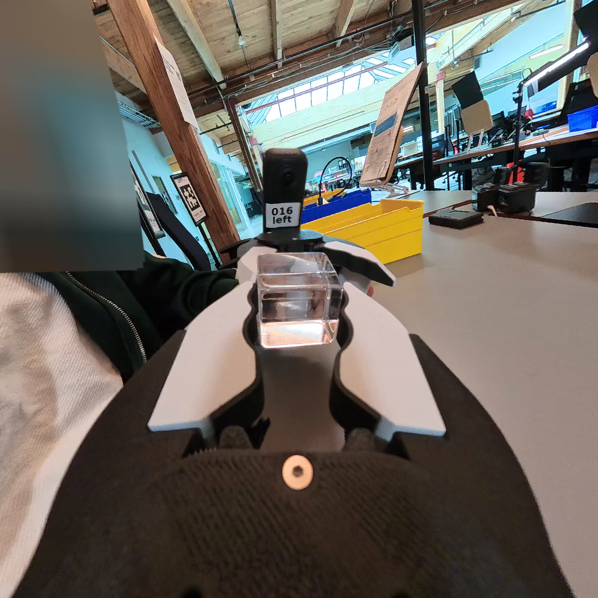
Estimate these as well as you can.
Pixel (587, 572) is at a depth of 11.7 centimetres.
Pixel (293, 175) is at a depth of 25.4 centimetres.
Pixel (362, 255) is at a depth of 22.3 centimetres.
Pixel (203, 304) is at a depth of 39.1 centimetres.
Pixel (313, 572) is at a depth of 3.9 centimetres.
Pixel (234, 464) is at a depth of 5.1 centimetres.
